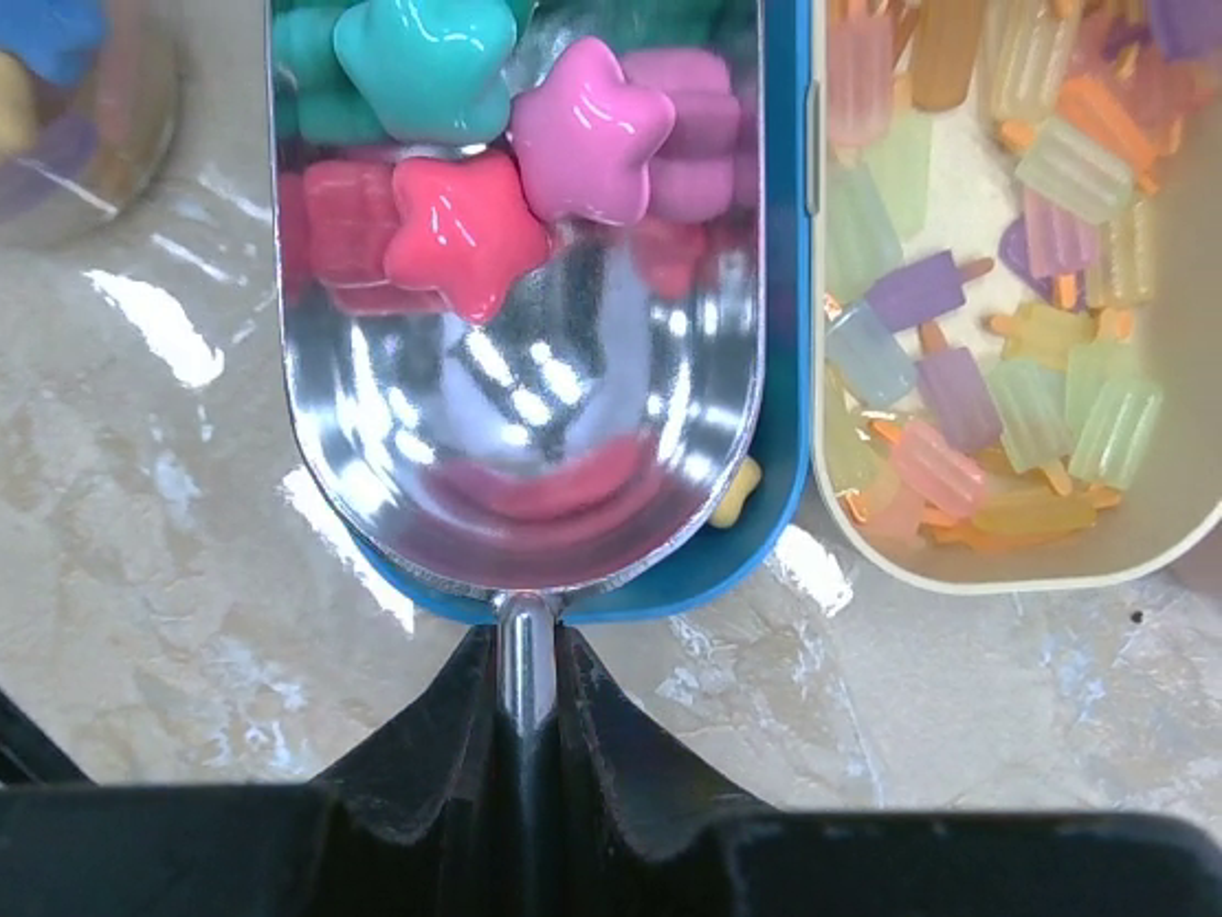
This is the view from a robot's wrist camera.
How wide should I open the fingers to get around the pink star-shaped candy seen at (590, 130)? 1.9 cm.
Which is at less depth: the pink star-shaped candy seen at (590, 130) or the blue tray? The pink star-shaped candy.
